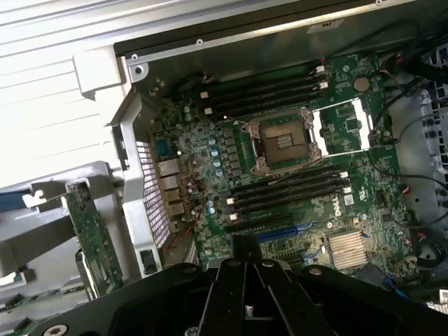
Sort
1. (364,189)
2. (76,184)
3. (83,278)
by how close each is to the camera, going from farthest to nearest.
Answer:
(364,189) → (76,184) → (83,278)

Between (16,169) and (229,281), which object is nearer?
(229,281)

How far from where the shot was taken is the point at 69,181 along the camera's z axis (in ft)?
1.225

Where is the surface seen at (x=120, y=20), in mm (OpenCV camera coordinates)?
(-139, -202, 366)

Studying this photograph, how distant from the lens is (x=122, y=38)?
368 millimetres

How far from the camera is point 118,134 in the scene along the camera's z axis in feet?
0.730

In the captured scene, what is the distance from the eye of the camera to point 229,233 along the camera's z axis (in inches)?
14.21

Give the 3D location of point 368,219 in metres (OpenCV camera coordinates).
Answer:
(0.191, 0.063, 0.360)

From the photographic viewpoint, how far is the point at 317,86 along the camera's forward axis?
34.4 centimetres

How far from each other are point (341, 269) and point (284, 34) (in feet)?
0.962

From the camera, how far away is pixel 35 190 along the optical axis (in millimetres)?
336

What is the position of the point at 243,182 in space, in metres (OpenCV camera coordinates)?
(0.026, 0.014, 0.358)

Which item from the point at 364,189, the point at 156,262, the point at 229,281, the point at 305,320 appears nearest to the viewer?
the point at 305,320

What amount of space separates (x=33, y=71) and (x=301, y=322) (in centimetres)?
44.6

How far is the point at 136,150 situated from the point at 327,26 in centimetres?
20.2

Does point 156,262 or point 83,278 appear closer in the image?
point 156,262

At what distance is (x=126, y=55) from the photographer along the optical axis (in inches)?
8.03

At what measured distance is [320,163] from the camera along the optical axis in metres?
0.355

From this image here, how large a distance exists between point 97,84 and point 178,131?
15.6 cm

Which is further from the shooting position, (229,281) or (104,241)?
(104,241)

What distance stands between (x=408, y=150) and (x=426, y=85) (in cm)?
8.6

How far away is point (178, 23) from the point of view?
0.367 m

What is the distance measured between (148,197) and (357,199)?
266mm
